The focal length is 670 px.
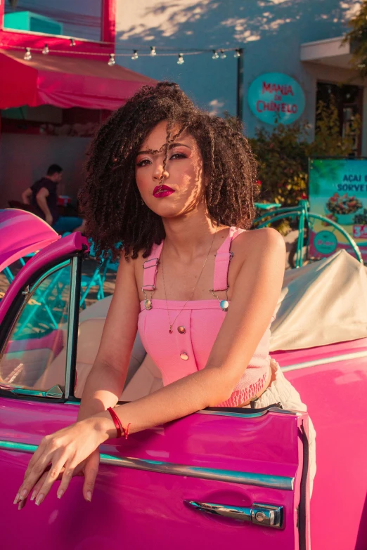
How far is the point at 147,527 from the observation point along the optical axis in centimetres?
154

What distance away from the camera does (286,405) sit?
74.8 inches

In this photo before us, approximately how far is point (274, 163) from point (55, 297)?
7627 mm

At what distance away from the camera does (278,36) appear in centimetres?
1155

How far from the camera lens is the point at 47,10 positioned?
33.3 ft

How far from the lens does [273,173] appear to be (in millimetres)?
9320

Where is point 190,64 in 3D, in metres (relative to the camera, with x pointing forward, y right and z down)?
(10.69, 0.12, -3.39)

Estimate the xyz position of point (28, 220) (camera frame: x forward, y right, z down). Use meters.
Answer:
(2.33, -0.54, -0.19)

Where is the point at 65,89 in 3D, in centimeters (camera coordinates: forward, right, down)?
(798, -142, -223)

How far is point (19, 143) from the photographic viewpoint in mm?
10367

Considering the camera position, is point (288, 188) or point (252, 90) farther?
point (252, 90)

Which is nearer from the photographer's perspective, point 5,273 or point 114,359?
point 114,359

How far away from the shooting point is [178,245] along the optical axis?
6.57ft

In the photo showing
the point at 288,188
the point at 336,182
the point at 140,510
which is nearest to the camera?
the point at 140,510

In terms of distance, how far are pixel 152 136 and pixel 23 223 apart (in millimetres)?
627

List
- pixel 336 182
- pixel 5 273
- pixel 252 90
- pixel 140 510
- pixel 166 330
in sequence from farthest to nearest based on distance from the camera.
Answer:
pixel 252 90 → pixel 336 182 → pixel 5 273 → pixel 166 330 → pixel 140 510

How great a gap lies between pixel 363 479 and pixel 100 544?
98 cm

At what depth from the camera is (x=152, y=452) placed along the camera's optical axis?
1.56 meters

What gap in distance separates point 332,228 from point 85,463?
637 cm

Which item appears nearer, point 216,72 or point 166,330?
point 166,330

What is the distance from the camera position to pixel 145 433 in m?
1.58

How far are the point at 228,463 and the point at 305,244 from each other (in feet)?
24.9

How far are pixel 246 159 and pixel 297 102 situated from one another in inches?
400
